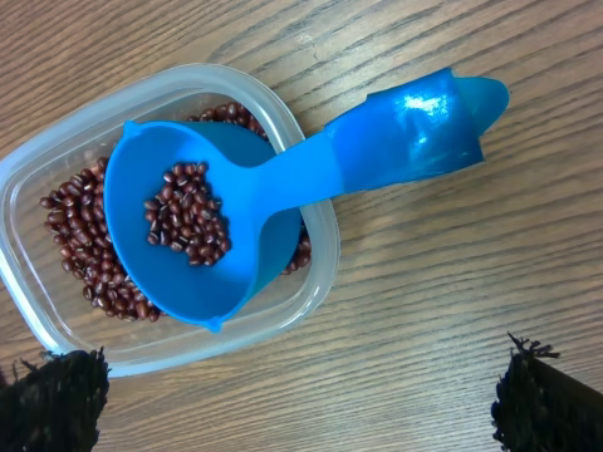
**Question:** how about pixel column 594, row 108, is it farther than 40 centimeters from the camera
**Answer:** Nope

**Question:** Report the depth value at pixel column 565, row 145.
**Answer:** ~19.2 centimeters

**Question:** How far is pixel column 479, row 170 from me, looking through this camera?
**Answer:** ~20.4 centimeters

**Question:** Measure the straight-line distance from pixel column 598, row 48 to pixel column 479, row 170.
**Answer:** ~7.2 centimeters

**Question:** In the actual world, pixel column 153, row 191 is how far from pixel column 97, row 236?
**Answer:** ~4.4 centimeters

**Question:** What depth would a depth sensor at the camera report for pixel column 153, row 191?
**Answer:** ~20.5 centimeters

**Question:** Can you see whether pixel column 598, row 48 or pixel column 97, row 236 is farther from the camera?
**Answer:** Pixel column 97, row 236

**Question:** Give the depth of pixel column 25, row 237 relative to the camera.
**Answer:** ~20.2 centimeters

